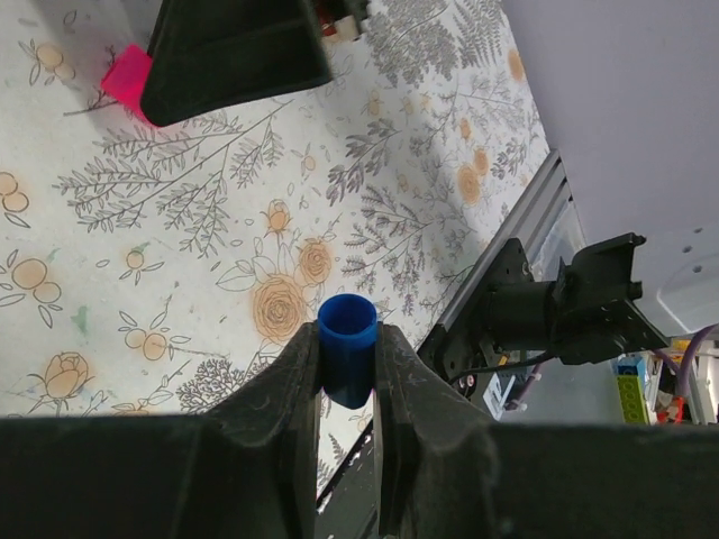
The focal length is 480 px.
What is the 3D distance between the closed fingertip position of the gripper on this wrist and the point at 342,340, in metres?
0.032

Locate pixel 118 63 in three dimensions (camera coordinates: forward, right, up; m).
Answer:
(0.219, -0.109, 0.094)

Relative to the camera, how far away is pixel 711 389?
1150 mm

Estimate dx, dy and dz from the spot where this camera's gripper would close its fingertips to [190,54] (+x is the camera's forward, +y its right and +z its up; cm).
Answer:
(3.7, -6.3, 10.3)

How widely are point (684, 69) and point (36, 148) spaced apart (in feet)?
2.079

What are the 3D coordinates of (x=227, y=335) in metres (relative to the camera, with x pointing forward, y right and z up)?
(0.258, -0.071, -0.035)

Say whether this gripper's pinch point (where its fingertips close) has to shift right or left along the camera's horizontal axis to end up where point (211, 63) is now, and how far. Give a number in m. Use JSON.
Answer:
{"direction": "left", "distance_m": 0.056}

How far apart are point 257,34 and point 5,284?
5.43 inches

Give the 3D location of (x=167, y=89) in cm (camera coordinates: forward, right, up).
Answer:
(19.2, -7.6, 7.2)

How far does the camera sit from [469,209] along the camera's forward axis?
465 mm

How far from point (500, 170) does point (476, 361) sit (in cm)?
21.8

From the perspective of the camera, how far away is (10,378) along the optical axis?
0.186m

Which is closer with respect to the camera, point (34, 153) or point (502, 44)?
point (34, 153)

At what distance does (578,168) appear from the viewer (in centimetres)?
66.5

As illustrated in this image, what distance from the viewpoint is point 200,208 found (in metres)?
0.254

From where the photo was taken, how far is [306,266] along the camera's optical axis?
305 millimetres

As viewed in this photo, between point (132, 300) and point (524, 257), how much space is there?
413 mm

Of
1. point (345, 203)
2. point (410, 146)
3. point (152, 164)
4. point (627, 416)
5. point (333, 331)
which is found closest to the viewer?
point (333, 331)

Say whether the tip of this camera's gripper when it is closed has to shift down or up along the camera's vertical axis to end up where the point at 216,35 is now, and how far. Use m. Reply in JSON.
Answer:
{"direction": "up", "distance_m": 0.109}

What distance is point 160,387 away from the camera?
9.01 inches

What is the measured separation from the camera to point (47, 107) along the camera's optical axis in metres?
0.205

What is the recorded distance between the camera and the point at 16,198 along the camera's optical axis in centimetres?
19.4

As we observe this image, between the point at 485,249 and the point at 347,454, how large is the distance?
261mm

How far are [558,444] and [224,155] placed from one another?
26.2 centimetres

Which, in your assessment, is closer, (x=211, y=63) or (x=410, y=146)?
(x=211, y=63)

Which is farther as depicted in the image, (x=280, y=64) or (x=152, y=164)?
(x=152, y=164)

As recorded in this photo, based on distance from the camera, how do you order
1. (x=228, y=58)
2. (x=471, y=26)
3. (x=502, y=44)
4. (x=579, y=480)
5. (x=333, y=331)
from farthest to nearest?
(x=502, y=44), (x=471, y=26), (x=228, y=58), (x=333, y=331), (x=579, y=480)
